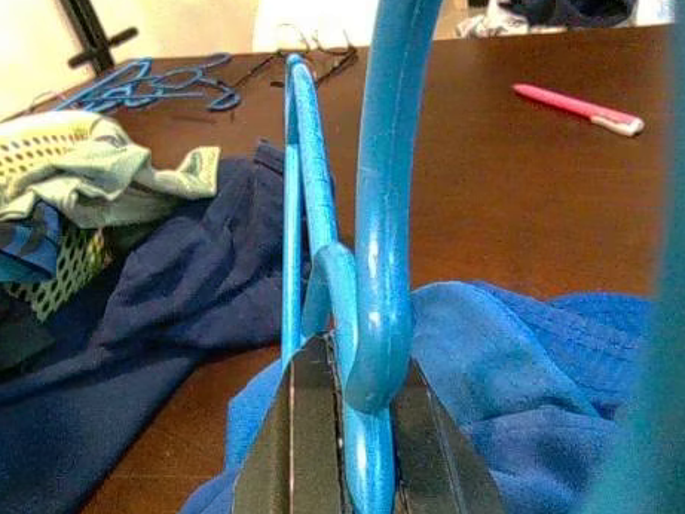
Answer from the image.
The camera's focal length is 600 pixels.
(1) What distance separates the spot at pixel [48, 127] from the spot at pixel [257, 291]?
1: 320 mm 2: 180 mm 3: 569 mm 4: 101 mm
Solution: 2
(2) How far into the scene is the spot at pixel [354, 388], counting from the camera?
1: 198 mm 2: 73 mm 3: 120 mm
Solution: 2
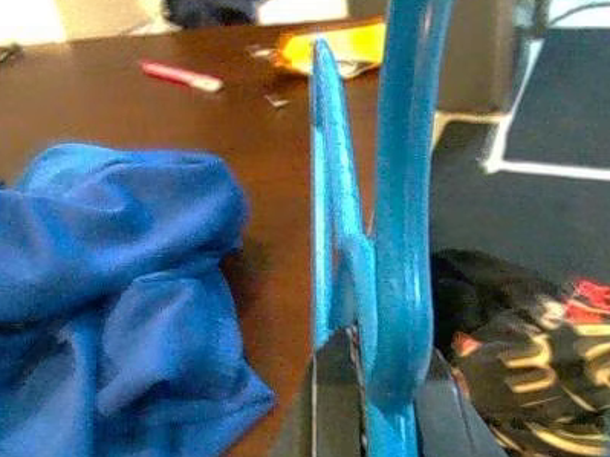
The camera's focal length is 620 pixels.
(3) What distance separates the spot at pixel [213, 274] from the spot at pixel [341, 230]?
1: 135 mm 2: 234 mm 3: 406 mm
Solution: 2
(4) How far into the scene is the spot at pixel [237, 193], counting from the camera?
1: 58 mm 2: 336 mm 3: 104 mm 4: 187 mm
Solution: 2
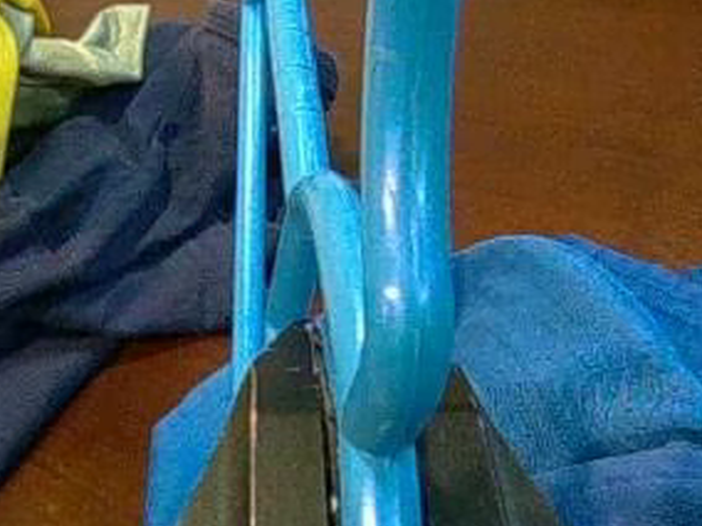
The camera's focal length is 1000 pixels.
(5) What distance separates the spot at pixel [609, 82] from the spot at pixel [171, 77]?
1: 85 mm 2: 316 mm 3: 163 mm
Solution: 3
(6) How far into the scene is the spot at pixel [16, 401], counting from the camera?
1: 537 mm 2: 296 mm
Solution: 2
